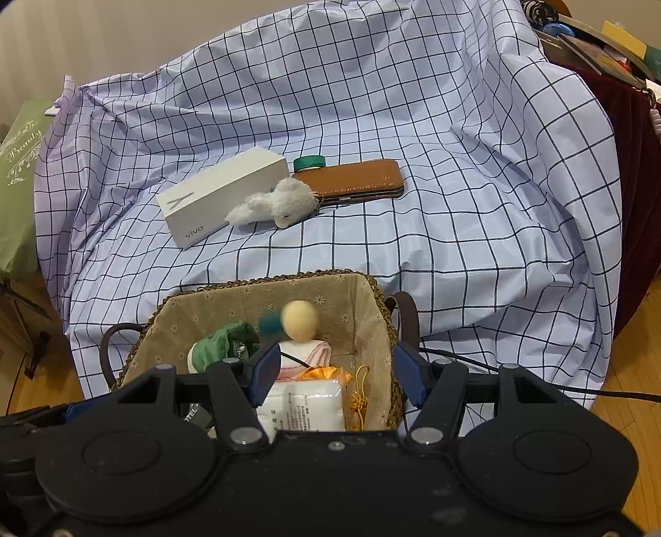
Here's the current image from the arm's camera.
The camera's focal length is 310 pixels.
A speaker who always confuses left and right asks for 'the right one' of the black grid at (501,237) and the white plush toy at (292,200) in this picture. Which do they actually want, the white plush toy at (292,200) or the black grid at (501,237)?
The white plush toy.
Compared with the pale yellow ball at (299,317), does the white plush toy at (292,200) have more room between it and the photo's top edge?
No.
